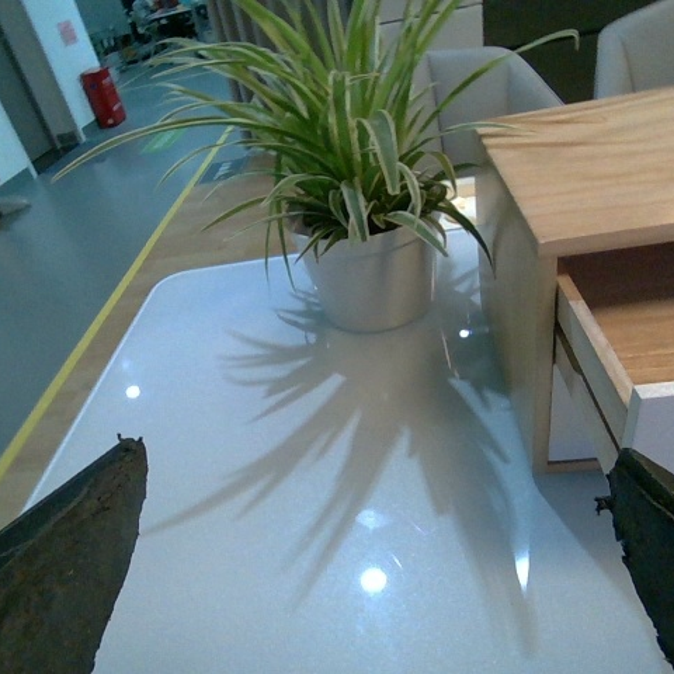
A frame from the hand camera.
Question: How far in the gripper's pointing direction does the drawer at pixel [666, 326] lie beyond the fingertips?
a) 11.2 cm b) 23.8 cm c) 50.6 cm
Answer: b

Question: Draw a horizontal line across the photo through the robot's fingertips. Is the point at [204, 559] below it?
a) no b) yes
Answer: b

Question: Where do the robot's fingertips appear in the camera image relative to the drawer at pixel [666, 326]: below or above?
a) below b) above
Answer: a

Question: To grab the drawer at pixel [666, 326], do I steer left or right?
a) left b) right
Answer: b

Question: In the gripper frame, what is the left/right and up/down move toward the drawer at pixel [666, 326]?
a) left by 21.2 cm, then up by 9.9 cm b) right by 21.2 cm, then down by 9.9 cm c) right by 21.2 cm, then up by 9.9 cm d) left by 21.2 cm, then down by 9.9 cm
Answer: b

